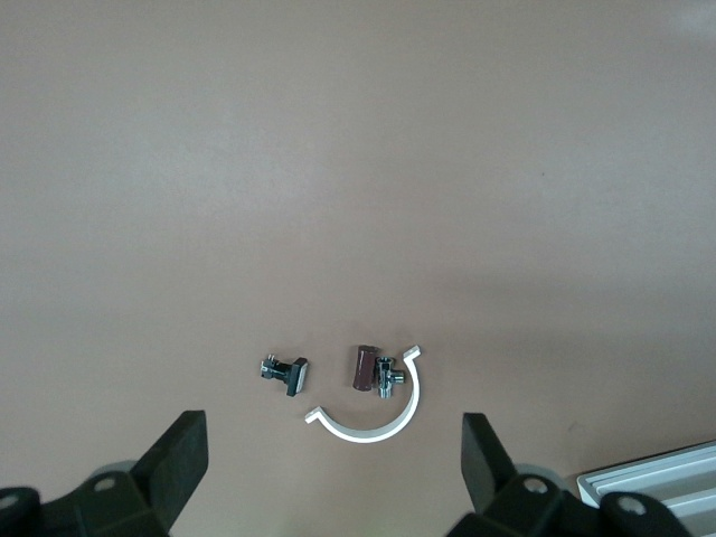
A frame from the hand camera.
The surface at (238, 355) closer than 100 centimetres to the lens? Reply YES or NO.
YES.
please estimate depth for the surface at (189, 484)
13.7 centimetres.
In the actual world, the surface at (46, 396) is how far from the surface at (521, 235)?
75.4 centimetres.
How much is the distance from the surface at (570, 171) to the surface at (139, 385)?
70.7 centimetres.
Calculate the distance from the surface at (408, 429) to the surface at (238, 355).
28.1 centimetres.
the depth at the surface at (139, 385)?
65.5 centimetres.
